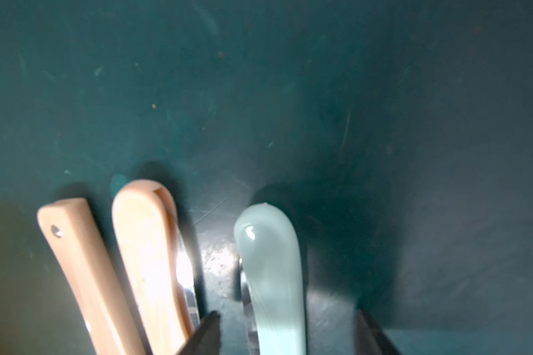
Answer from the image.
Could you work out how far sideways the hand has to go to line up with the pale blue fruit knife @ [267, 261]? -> Left: 4 mm
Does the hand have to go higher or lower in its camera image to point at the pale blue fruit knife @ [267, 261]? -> Up
